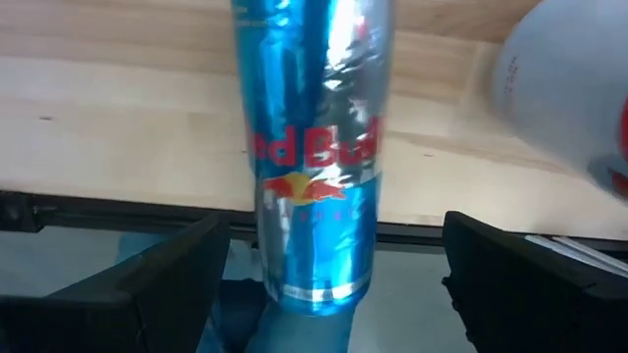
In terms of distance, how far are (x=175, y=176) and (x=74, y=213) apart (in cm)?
6.3

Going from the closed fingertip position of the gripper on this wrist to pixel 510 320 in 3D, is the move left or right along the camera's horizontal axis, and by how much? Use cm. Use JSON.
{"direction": "right", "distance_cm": 3.7}

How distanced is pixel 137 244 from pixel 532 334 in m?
0.19

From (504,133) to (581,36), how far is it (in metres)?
0.06

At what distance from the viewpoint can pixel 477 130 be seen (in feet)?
0.51

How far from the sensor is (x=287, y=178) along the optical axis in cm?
10.8

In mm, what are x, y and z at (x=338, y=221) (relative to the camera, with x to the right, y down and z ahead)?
(8, 15, 112)

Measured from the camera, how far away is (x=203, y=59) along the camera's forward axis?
13.6cm

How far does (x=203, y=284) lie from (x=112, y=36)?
112mm

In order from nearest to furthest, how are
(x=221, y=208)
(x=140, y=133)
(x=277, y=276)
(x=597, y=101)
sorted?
(x=597, y=101)
(x=277, y=276)
(x=140, y=133)
(x=221, y=208)

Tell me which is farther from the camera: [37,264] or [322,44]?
[37,264]

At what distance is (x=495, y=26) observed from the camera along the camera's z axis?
13.3 cm

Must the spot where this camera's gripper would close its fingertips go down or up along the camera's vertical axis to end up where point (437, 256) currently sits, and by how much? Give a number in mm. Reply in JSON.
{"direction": "down", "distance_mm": 30}

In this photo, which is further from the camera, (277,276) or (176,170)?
(176,170)

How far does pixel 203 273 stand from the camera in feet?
0.28

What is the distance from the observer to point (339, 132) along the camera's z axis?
103mm

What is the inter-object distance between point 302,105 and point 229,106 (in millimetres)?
60

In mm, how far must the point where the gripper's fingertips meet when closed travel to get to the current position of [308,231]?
13

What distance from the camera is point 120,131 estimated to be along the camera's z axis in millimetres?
151

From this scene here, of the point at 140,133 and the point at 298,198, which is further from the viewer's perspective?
the point at 140,133

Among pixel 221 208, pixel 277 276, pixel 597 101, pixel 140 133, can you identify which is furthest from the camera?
pixel 221 208

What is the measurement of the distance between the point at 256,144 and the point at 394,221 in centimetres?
10.3

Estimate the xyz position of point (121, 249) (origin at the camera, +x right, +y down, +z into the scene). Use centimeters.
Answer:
(-11.2, 4.2, 18.4)

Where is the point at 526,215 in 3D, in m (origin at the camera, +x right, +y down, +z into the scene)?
(0.121, 0.022, 0.181)

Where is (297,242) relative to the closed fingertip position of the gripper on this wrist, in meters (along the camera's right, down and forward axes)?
(-0.016, 0.005, 0.006)

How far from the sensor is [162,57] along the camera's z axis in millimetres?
135

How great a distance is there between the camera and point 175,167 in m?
0.16
